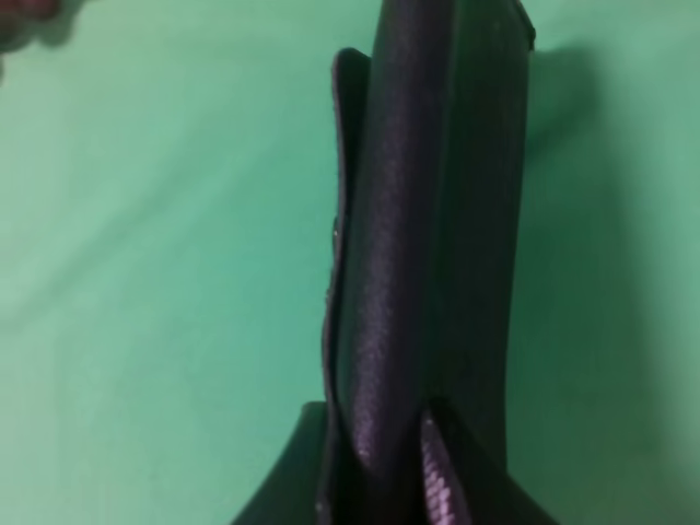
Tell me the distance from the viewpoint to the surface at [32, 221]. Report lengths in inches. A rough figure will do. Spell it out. Ten inches
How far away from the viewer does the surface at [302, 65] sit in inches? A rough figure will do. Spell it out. Nine inches
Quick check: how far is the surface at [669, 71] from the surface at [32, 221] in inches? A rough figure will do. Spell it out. Nine inches
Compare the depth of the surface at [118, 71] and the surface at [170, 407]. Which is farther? The surface at [118, 71]
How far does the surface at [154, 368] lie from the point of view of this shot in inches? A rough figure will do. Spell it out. Nine inches
